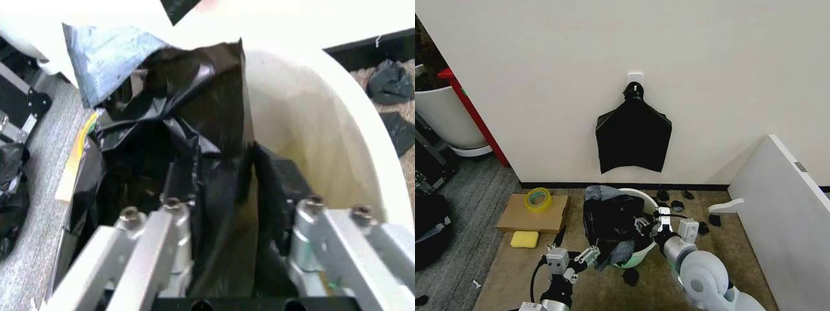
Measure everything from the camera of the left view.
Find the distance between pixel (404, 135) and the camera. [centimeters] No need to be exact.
I'd say 34cm.
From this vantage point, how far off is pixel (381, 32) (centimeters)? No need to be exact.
Somewhere near 36cm.
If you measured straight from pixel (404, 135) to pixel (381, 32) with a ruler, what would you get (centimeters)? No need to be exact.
Close to 14cm.
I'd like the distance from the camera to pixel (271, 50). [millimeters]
181mm.
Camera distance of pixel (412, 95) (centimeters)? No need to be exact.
The camera is 36cm from pixel (412, 95).
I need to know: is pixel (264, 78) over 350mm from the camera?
No
